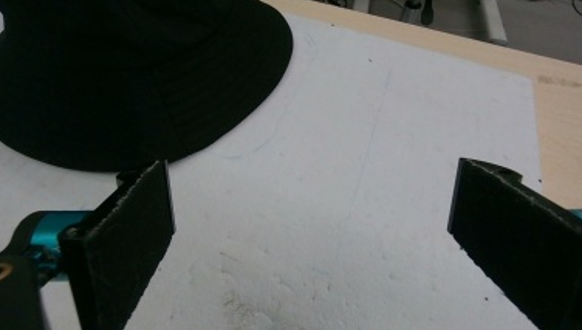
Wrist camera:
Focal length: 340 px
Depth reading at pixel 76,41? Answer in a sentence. The picture puts pixel 76,41 at a depth of 204 mm.
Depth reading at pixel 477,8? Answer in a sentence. The distance from the camera to pixel 477,8 is 1625 mm.
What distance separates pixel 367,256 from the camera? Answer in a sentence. Pixel 367,256 sits 207 mm from the camera.
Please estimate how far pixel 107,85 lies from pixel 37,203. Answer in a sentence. The distance from pixel 107,85 to pixel 37,203 is 89 mm.
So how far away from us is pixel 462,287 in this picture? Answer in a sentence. The camera sees pixel 462,287 at a depth of 201 mm.
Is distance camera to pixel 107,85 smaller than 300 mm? yes
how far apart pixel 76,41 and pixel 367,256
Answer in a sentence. Pixel 76,41 and pixel 367,256 sit about 226 mm from each other.
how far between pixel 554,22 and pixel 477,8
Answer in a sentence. Measured in 3D, the distance from pixel 554,22 to pixel 477,8 is 321 mm.
